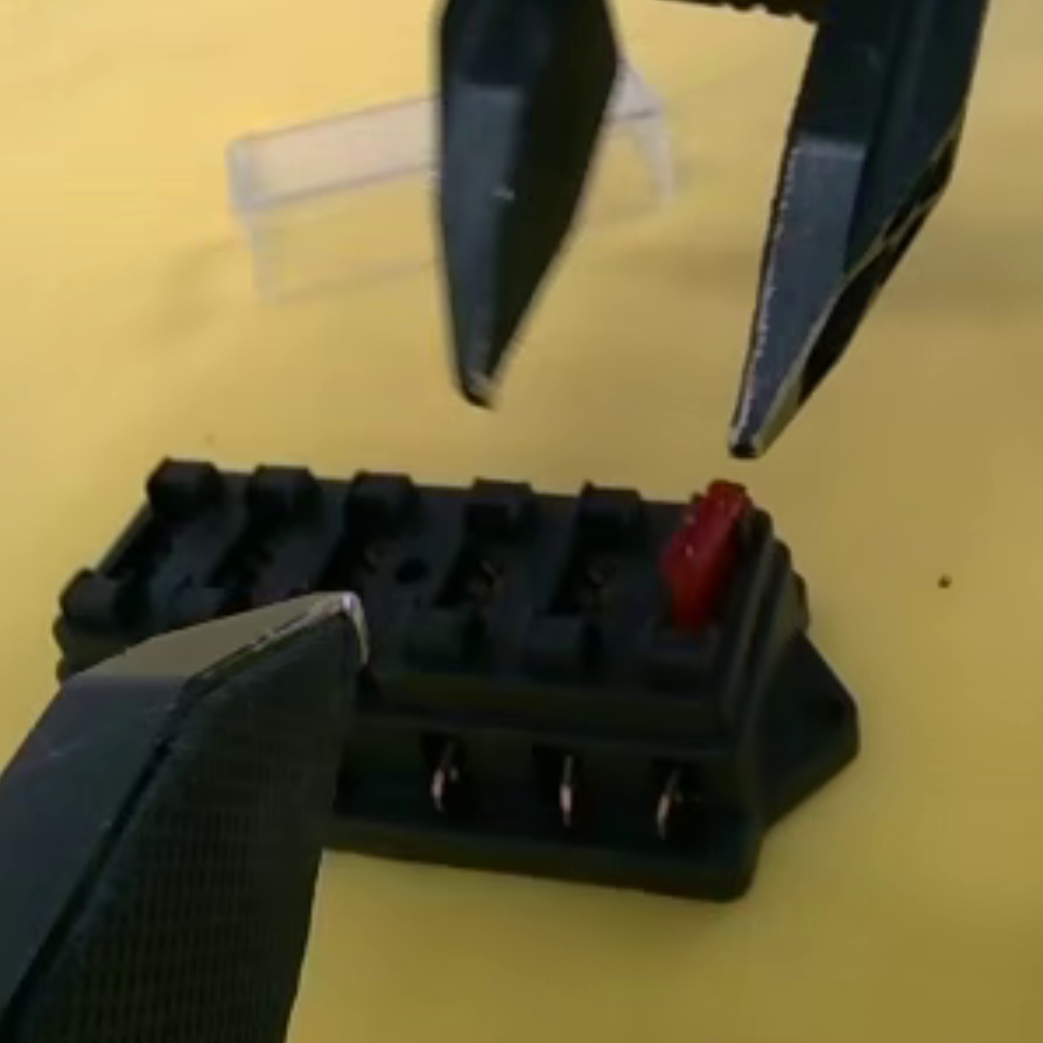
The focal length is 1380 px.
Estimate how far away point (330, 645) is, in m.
0.096
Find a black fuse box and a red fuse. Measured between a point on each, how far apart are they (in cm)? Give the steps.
Black fuse box: at (603, 698), depth: about 15.8 cm
Red fuse: at (705, 551), depth: about 16.3 cm
Offset across the image: about 2.0 cm
Depth offset = 16.3 - 15.8 = 0.5 cm
Total distance = sqrt(offset across the image^2 + depth offset^2) = sqrt(2.0^2 + 0.5^2) = 2.1 cm
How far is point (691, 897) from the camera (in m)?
0.167
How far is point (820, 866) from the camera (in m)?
0.168
